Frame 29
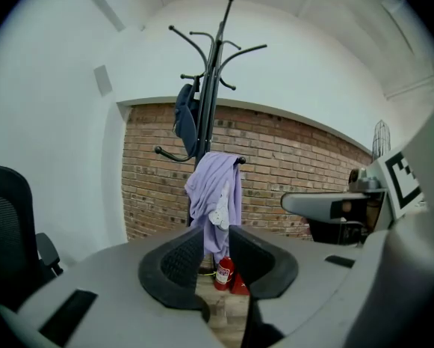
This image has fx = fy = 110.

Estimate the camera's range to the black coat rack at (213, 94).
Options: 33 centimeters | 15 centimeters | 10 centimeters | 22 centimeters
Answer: 33 centimeters
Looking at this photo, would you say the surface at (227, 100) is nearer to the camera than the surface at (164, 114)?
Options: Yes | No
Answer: Yes
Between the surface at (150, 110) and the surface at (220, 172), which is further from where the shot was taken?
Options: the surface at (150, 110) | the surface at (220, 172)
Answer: the surface at (150, 110)
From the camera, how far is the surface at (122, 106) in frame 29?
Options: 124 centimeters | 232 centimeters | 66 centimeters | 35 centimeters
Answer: 66 centimeters
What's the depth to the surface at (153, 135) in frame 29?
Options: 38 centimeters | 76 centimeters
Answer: 76 centimeters
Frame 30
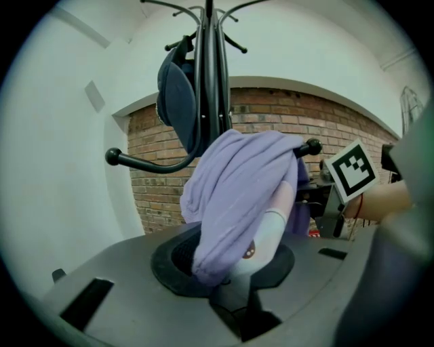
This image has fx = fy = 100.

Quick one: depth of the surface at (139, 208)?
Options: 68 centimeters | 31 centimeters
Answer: 68 centimeters
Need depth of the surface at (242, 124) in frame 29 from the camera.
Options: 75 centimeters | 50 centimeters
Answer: 75 centimeters
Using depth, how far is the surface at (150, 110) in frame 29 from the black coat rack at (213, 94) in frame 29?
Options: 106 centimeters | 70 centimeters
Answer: 70 centimeters
